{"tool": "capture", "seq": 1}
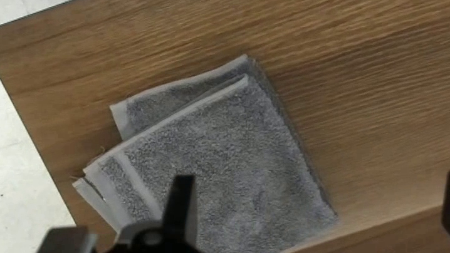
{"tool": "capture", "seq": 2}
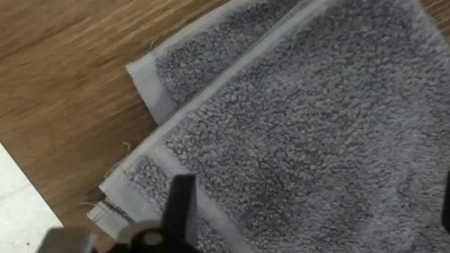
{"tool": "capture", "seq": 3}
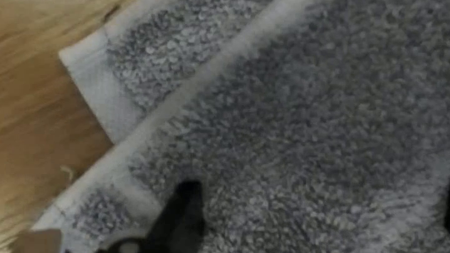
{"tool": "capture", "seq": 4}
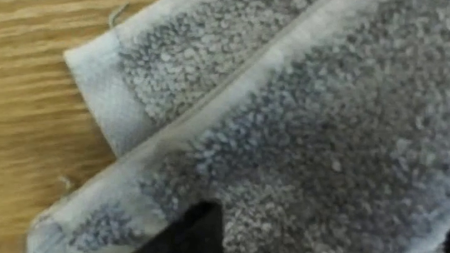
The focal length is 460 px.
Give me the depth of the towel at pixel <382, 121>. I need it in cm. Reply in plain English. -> About 15.3 centimetres.
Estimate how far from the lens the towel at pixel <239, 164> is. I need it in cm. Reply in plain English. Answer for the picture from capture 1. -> 38.0 centimetres from the camera.
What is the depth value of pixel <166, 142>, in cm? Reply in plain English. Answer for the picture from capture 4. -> Approximately 15.5 centimetres.
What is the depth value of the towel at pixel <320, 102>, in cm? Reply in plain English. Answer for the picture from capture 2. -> Looks like 20.7 centimetres.
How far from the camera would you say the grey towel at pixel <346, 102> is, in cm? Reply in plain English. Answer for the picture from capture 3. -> Somewhere near 14.7 centimetres.
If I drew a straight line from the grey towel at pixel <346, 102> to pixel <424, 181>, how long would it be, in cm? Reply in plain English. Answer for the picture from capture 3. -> ~3.9 centimetres
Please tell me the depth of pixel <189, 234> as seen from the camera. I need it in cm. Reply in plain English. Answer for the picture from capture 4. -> Somewhere near 12.3 centimetres.
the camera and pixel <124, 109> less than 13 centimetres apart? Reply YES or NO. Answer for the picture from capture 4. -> NO
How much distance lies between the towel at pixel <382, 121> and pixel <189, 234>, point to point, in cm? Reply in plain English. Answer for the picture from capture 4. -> About 7.6 centimetres, straight-line.
